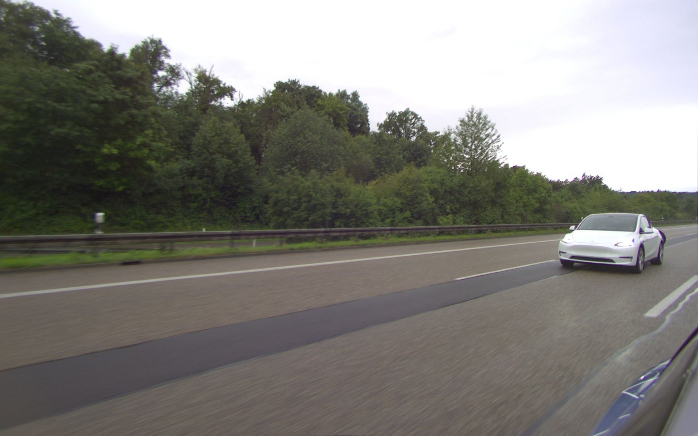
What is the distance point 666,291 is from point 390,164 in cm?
4326

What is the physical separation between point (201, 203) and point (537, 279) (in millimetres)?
27988

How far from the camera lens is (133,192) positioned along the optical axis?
2648cm

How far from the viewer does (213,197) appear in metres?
31.7

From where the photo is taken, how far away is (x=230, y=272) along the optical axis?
893 centimetres

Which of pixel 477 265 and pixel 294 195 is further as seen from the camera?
pixel 294 195

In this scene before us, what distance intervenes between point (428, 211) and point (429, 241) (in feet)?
18.8

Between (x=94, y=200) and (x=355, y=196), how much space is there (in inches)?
784

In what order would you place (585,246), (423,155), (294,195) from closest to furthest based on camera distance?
1. (585,246)
2. (294,195)
3. (423,155)

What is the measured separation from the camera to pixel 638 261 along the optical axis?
9.43 m

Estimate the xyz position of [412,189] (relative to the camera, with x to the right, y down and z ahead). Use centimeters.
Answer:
(455, -152, 2391)

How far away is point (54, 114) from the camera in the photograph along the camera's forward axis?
2256 centimetres

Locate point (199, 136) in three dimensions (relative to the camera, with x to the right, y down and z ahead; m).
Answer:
(-12.86, -6.61, 31.96)

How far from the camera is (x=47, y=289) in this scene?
677cm

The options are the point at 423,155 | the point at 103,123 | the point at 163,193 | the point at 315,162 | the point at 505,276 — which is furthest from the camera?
the point at 423,155

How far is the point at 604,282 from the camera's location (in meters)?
8.05

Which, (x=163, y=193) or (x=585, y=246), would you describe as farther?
(x=163, y=193)

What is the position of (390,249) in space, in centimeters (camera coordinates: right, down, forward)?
(185, 141, 1463)

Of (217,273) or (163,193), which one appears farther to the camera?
(163,193)

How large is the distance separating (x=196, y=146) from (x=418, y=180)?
19338 mm

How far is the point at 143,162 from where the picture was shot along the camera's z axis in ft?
82.8

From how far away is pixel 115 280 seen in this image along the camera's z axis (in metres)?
7.63

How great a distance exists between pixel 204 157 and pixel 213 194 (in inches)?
124
